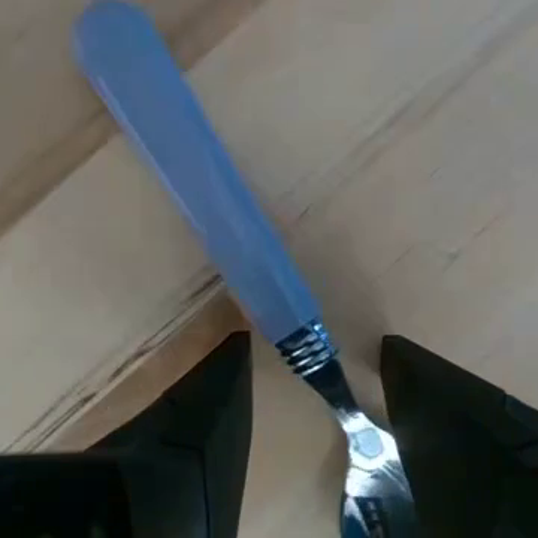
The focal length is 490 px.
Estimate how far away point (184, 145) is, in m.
0.093
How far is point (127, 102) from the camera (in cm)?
9.3
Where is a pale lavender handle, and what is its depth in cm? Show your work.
Pixel: (127, 62)
Opposite edges: (165, 186), (224, 149)
Size in pixels = sqrt((224 - 165)^2 + (186 - 149)^2) = 70 px
Real size ≈ 1.4 cm
Distance = focal length * real size / size in pixels = 490 * 1.4 / 70 = 9.8 cm
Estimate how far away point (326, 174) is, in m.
0.106
